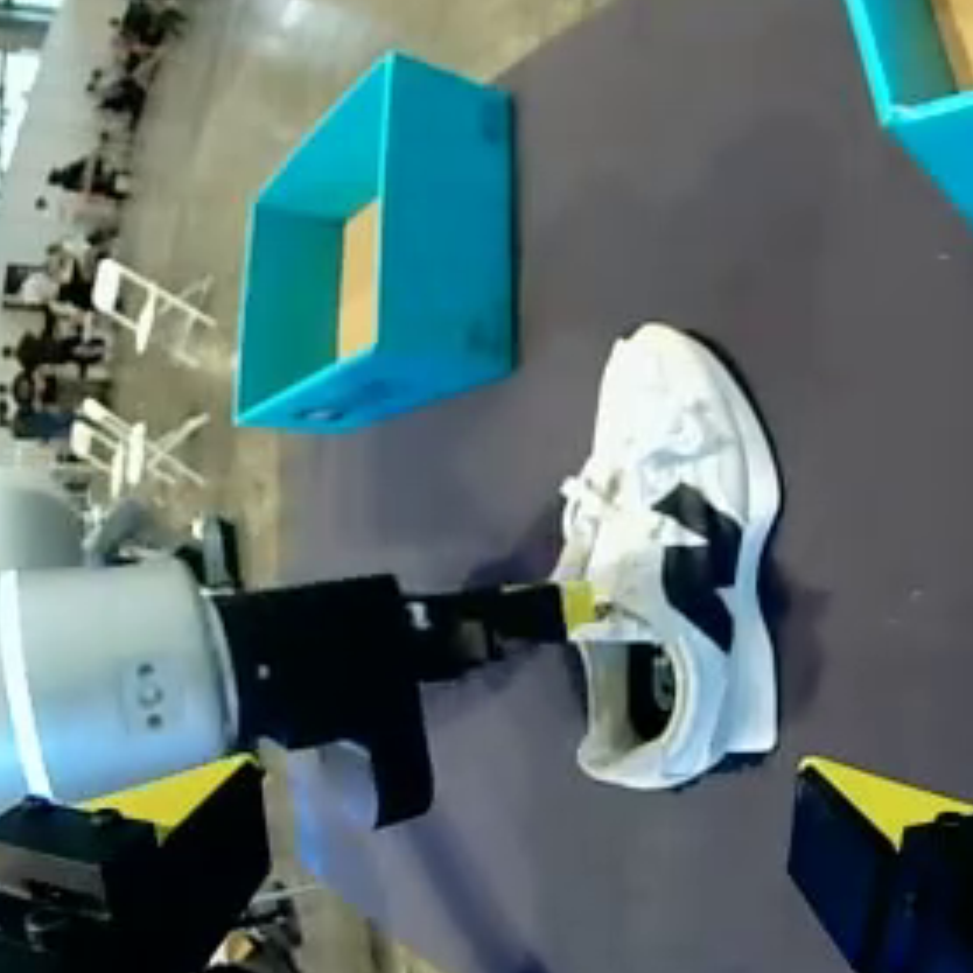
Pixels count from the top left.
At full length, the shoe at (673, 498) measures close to 277 millimetres.
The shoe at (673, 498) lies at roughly 422 millimetres from the camera.
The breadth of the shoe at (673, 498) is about 122 millimetres.
